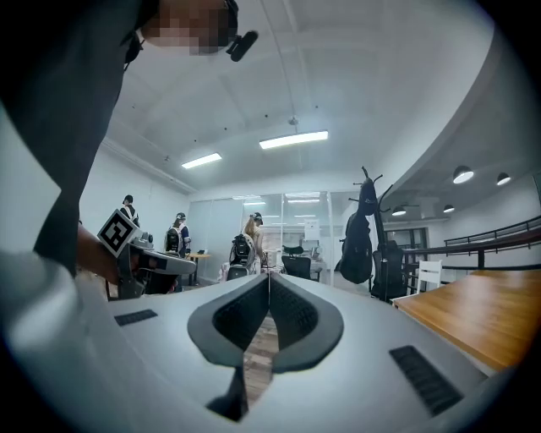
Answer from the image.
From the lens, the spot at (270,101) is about 208 centimeters away.
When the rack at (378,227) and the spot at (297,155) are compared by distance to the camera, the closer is the rack at (378,227).
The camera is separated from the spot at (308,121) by 235 centimeters.
